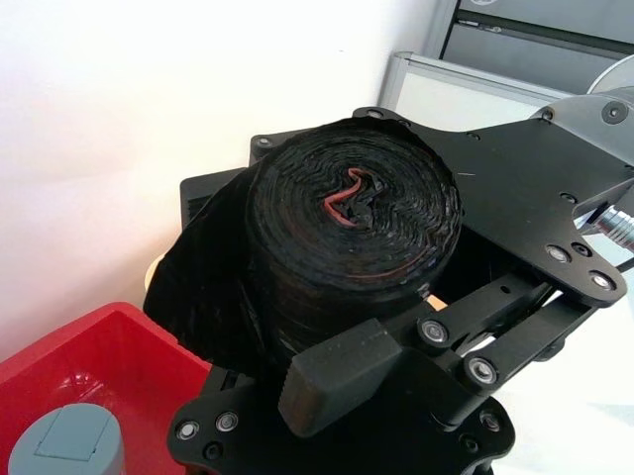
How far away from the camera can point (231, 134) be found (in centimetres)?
43.4

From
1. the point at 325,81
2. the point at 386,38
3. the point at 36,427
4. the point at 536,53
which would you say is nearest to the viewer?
the point at 36,427

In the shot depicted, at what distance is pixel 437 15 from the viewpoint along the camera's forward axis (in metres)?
1.00

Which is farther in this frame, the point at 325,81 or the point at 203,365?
the point at 325,81

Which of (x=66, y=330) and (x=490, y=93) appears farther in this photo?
(x=490, y=93)

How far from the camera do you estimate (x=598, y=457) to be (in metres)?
0.35

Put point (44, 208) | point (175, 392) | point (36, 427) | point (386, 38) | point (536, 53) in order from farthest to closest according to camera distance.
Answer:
point (536, 53) → point (386, 38) → point (175, 392) → point (44, 208) → point (36, 427)

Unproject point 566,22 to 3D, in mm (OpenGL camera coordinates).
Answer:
(630, 547, -972)

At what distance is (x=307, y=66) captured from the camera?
529 millimetres

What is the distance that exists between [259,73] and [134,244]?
23.1 centimetres

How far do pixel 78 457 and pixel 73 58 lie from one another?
23.5 cm

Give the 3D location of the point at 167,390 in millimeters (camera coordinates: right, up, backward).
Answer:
(-122, -124, -318)

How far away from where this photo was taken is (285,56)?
1.553 feet

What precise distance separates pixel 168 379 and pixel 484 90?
80.8 centimetres

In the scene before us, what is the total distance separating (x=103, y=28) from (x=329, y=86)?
1.329 feet

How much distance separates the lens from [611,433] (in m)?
0.38

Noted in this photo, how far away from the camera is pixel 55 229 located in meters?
0.28

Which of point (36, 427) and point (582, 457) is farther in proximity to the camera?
point (582, 457)

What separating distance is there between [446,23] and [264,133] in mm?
782

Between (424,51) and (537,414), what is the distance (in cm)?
94.9

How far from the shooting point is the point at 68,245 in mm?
296

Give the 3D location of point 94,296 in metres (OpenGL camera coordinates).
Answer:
(-0.195, -0.051, -0.340)

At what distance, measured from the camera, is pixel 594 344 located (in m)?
0.50
